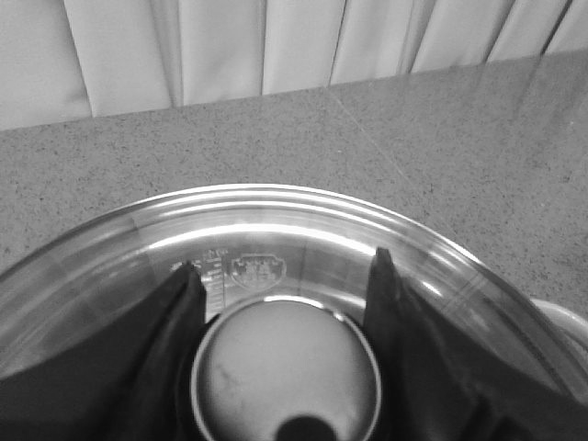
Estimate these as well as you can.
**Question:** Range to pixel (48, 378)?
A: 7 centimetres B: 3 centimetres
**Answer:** A

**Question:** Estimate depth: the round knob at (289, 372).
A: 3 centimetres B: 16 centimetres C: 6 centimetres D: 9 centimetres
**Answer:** D

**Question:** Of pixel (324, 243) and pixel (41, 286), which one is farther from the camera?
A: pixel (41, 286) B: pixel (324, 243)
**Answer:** B

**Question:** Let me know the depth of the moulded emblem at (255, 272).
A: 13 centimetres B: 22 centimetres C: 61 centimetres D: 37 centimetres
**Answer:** B

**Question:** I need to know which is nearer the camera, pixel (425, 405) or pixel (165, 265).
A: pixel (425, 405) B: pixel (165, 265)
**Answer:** A

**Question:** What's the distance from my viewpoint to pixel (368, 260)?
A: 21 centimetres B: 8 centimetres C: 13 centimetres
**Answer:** A

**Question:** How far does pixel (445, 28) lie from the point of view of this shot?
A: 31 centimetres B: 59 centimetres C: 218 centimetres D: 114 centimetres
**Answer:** B

